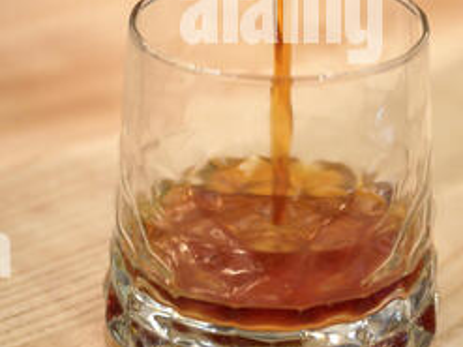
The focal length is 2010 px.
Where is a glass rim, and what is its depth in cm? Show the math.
Position in the image: (268, 75)
Edges: (130, 23), (426, 38)
Apparent size = √((426 - 130)² + (38 - 23)²) = 296 px
True size ≈ 7.5 cm
Depth = focal length × true size / apparent size = 2010 × 7.5 / 296 = 50.9 cm
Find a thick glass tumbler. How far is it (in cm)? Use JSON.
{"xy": [227, 203], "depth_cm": 52.3}
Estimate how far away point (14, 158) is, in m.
0.635
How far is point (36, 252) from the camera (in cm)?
58.4
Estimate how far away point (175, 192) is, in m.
0.525
